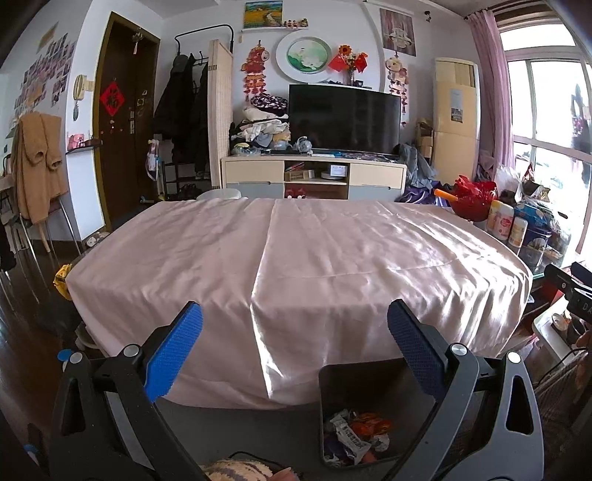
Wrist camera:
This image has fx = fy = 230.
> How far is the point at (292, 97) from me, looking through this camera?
69.5 inches.
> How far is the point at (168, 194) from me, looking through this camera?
80.7 inches.
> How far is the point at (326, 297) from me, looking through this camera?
11.5 inches.
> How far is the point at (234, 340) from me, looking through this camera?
11.3 inches.
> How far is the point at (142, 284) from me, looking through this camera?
11.3 inches.
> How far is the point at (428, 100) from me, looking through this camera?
70.9 inches.
